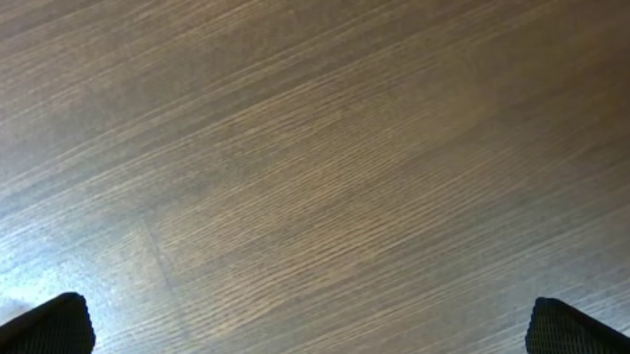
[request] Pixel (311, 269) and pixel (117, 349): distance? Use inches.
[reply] 6.0 inches.
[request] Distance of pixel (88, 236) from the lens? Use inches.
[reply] 13.2 inches.
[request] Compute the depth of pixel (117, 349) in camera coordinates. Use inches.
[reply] 13.1 inches.
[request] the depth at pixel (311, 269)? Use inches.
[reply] 12.9 inches.
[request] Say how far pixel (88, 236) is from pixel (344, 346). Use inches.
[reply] 8.0 inches.
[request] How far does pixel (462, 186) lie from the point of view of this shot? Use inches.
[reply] 12.7 inches.
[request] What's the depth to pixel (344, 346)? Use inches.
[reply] 12.8 inches.
